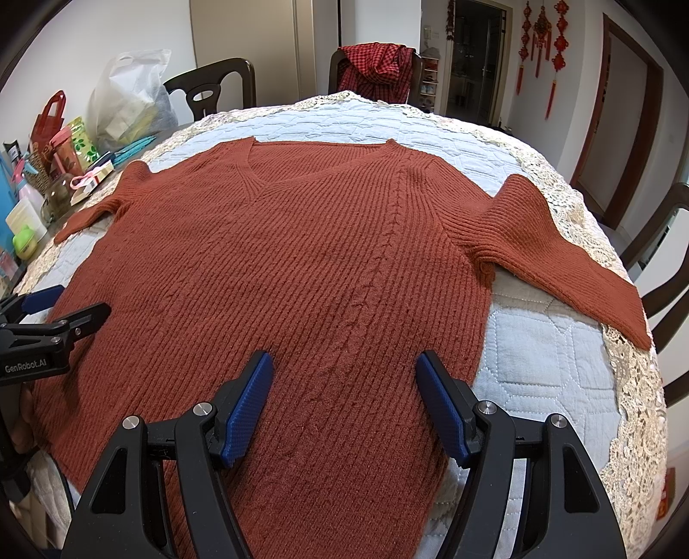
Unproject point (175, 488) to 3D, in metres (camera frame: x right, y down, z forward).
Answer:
(-0.070, 0.084, 0.071)

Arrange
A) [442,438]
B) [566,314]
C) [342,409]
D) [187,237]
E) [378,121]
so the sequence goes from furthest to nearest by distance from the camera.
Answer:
[378,121]
[187,237]
[566,314]
[342,409]
[442,438]

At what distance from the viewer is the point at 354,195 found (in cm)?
20.0

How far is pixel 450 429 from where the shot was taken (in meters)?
0.072

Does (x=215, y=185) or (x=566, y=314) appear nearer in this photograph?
(x=566, y=314)

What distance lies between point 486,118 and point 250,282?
3.694 metres

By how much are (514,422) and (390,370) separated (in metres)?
0.057

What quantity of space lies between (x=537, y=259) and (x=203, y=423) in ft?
0.675

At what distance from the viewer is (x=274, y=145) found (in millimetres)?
291

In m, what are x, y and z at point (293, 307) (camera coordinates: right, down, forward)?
(-0.025, 0.009, 0.132)

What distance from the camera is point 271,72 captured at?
79.7 cm

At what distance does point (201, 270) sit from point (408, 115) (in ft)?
1.421

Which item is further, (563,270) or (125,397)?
(563,270)

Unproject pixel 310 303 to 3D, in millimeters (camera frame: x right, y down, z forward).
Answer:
(-16, 7, 133)

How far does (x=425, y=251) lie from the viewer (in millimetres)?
153

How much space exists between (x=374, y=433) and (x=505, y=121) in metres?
3.595

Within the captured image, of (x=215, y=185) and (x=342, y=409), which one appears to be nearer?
(x=342, y=409)

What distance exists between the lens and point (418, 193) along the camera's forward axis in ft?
0.657

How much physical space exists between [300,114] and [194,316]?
17.16 inches

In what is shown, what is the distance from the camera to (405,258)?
152 millimetres

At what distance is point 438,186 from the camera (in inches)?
8.17

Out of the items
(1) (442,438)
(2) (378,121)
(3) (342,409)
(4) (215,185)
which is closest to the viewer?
(1) (442,438)

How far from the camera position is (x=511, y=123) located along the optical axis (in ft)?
7.003
